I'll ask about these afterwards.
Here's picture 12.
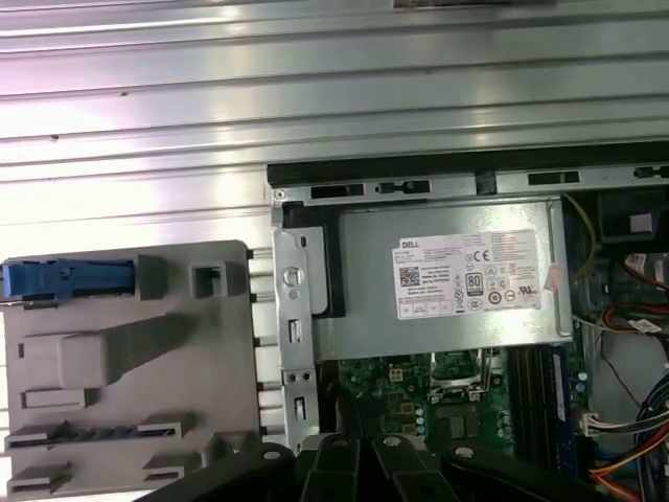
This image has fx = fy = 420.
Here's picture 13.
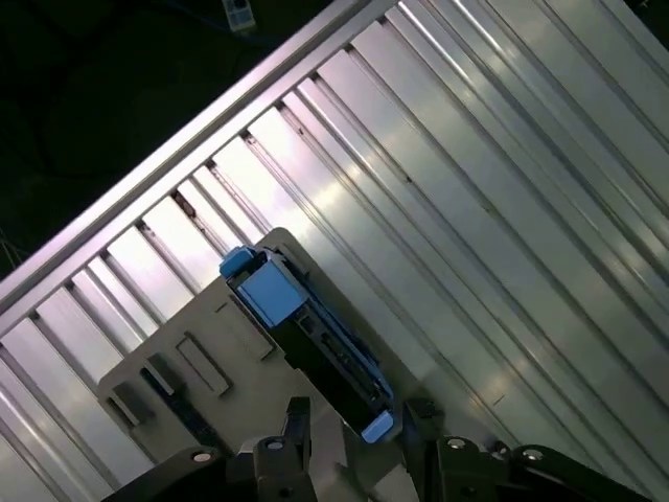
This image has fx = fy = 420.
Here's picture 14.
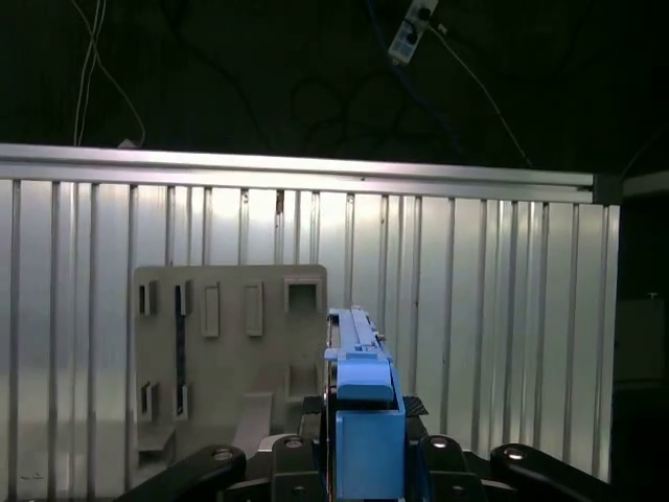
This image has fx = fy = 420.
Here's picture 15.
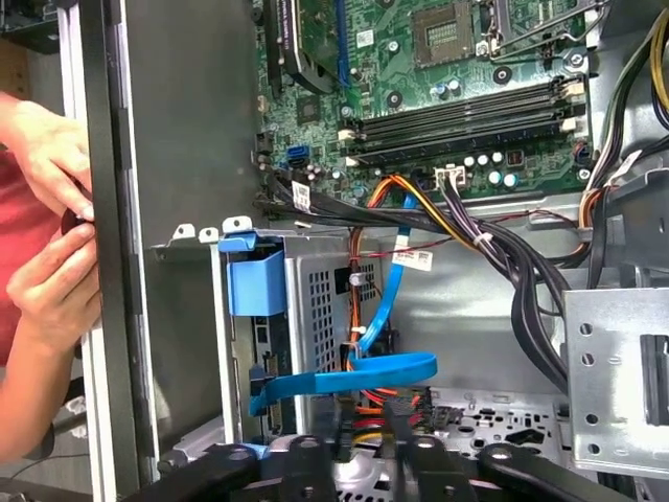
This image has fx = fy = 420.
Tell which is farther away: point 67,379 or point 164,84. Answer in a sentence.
Point 67,379 is further away.
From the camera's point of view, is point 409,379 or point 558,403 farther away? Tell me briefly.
Farther: point 558,403
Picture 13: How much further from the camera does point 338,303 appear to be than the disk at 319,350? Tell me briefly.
15.1 cm behind.
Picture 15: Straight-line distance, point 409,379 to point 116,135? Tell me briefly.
Around 19.0 cm, point to point.
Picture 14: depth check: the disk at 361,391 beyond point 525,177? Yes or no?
No
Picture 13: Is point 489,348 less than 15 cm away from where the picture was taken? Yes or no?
No
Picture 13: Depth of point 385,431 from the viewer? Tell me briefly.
About 19.4 cm.
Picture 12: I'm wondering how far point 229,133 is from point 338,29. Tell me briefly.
About 14.2 cm.
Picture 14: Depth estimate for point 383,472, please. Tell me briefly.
11.8 cm or so.
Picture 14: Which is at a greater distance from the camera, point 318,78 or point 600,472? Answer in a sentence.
Point 318,78 is the farther one.
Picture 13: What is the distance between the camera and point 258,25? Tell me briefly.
121.9 cm.
